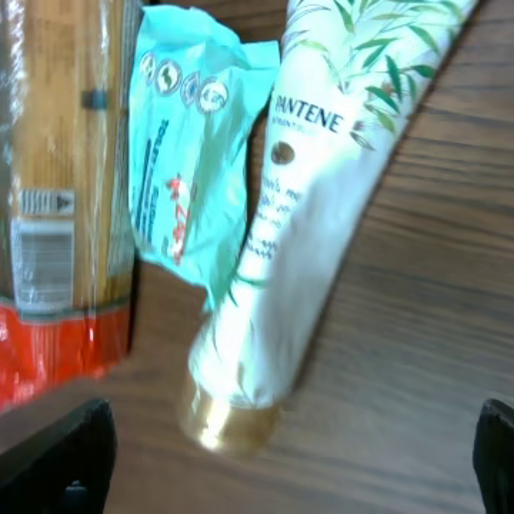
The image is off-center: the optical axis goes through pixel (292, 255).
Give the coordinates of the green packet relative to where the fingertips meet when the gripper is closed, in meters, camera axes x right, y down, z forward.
[-0.034, -0.104, 0.084]
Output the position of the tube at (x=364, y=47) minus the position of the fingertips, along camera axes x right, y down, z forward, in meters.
[0.024, -0.104, 0.059]
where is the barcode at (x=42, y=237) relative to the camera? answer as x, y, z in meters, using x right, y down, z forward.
[-0.114, -0.008, 0.210]
